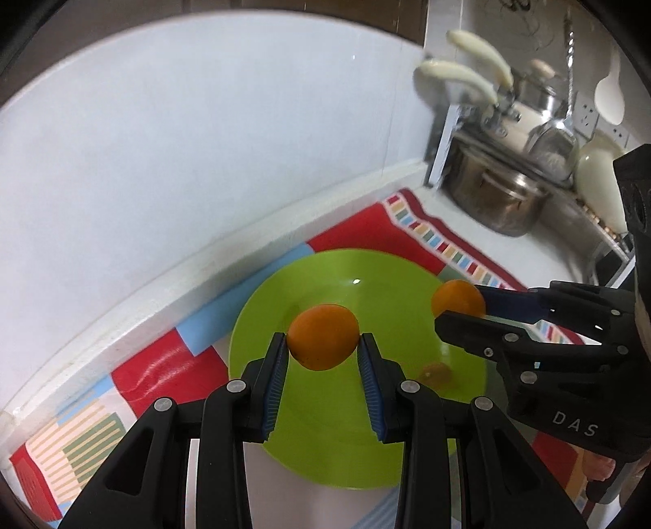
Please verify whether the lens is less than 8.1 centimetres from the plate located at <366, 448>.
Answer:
No
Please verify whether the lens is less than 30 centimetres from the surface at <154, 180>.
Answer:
Yes
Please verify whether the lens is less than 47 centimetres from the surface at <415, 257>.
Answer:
Yes
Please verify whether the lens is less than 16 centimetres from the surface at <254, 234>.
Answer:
No
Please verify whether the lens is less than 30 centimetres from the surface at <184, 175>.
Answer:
Yes
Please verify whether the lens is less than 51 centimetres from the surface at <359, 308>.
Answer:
Yes
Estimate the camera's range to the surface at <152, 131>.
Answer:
10.8 centimetres
